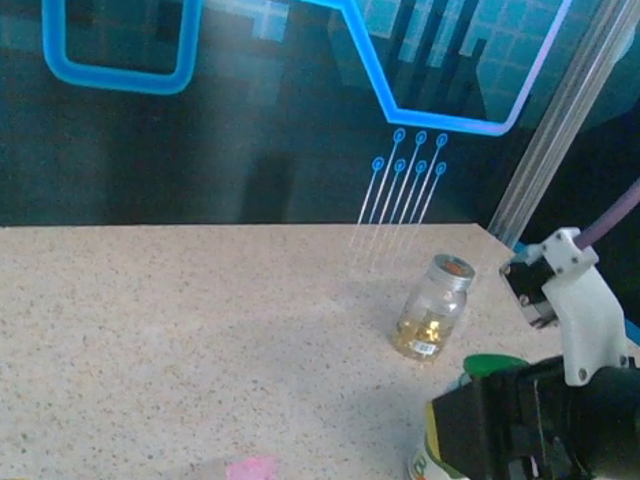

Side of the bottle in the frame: right.
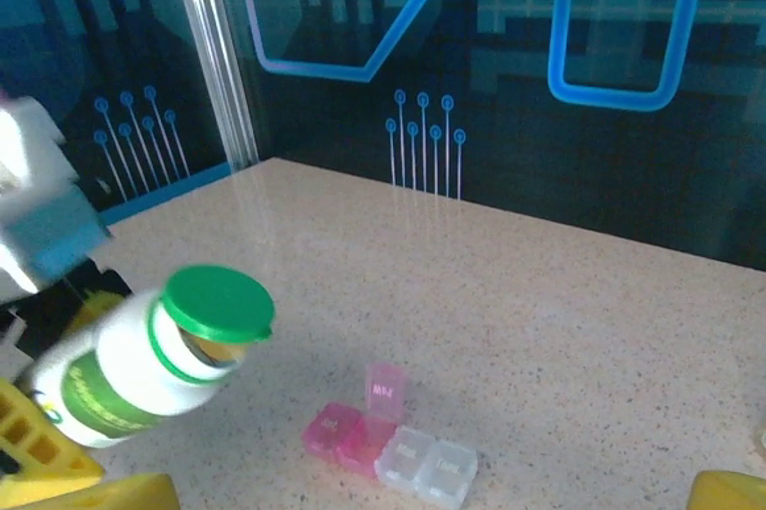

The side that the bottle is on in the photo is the left.
